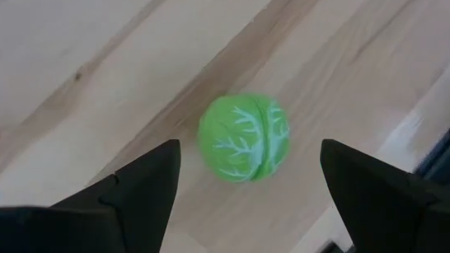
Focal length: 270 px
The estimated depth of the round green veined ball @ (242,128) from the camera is 5.2 in.
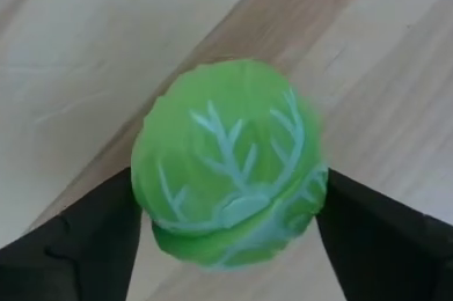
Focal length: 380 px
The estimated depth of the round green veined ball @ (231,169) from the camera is 3.1 in.
